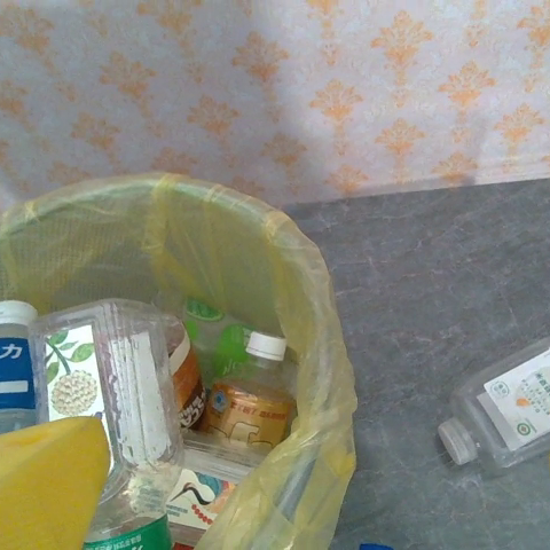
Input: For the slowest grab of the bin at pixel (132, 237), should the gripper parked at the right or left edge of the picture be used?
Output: right
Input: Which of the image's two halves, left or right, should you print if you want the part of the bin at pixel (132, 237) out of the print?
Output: right
